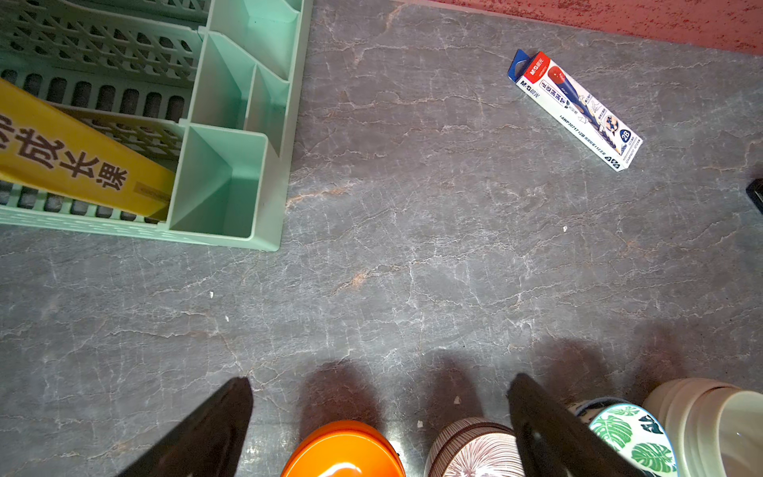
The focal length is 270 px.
**Question:** Should the TCP slide left or right to align with the orange bowl near (345, 449)? Tell me briefly.
**Answer:** Left!

**Question:** How deep is the orange bowl near (345, 449) relative to the fingertips, in the gripper's pointing direction? Round it. Tell me briefly.
**Answer:** About 7 cm, forward only.

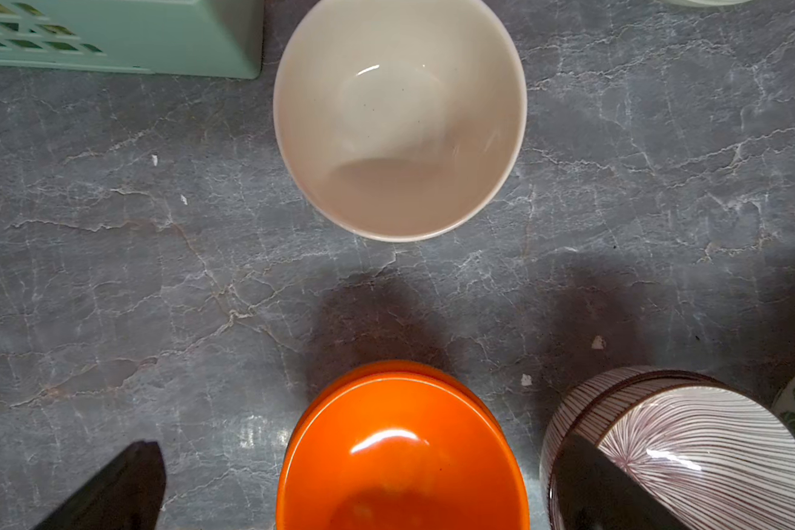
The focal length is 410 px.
**Question:** Should the TCP slide left or right to align with the cream bowl near (399, 91)? Tell me briefly.
**Answer:** Right!

**Question:** How deep is the orange bowl near (399, 493) relative to the fingertips, in the gripper's pointing direction? Round it. Tell me briefly.
**Answer:** About 8 cm, forward only.

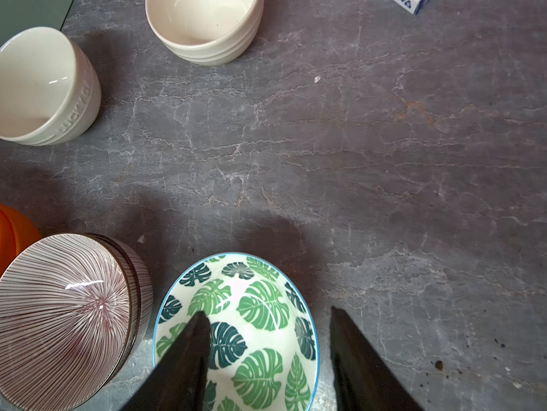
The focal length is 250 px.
**Question:** Should the TCP slide left or right to align with the striped bowl near (67, 318)? Tell me briefly.
**Answer:** Left!

**Question:** How deep is the leaf bowl near (263, 363) relative to the fingertips, in the gripper's pointing direction? Round it. Tell me briefly.
**Answer:** About 6 cm, forward only.

